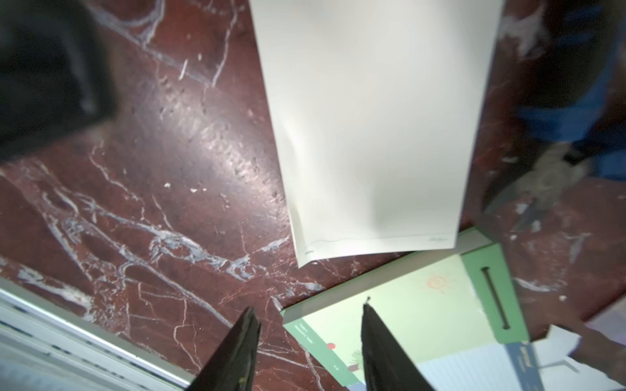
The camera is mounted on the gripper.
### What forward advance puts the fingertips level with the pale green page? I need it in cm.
3.7 cm

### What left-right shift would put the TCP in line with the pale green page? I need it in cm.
right: 7.8 cm

